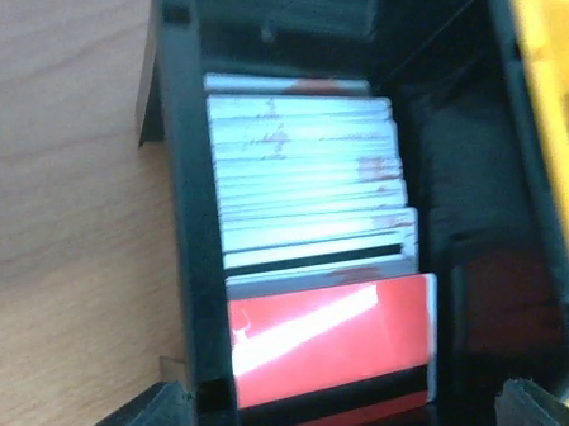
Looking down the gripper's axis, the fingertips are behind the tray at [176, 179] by 3 cm.
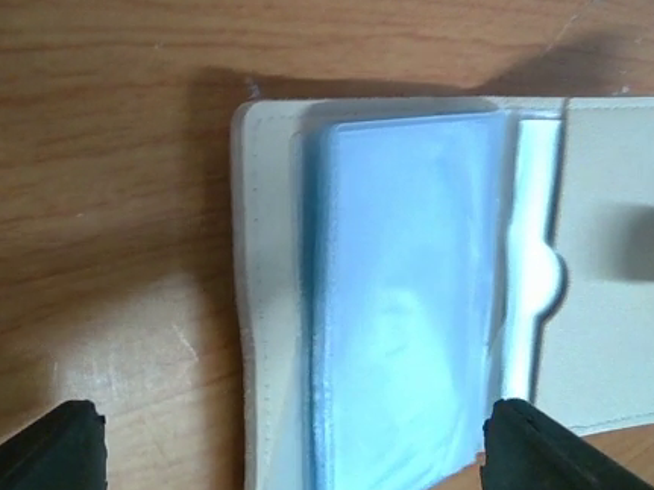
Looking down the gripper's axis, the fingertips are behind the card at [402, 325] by 4 cm.
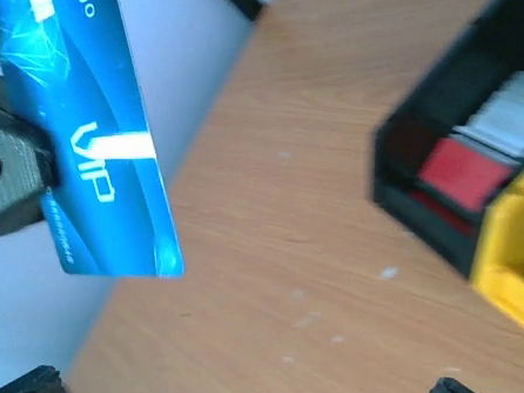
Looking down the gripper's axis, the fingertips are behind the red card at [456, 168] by 27 cm.
